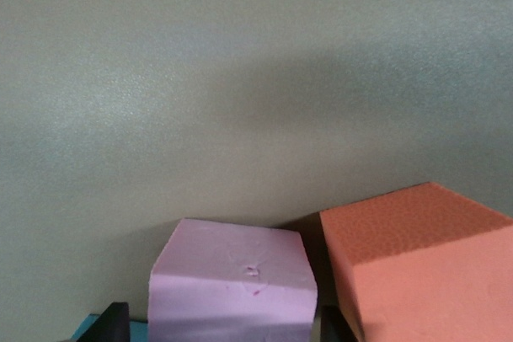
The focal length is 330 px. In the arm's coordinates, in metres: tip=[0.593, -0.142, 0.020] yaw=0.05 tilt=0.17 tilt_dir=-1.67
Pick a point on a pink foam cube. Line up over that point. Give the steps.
Pink foam cube: pixel (231, 317)
Where the gripper would land: (225, 322)
Gap right in the picture ≈ 0.006 m
Gap up in the picture ≈ 0.026 m
Picture right, in the arm's axes = (cos(yaw), sin(yaw)) = (cos(0.05), sin(0.05)) = (0.999, 0.050)
Picture up, in the arm's axes = (-sin(yaw), cos(yaw)) = (-0.050, 0.999)
Move = gap right × picture right + gap up × picture up = 0.006 × (0.999, 0.050) + 0.026 × (-0.050, 0.999) = (0.005, 0.026) m
Goal = tip + move = (0.593, -0.142) + (0.005, 0.026) = (0.598, -0.116) m
Distance to move = √(0.005² + 0.026²) = 0.026 m
Lined up before the move (within 0.02 m)? 0.026 ≥ 0.02, so no
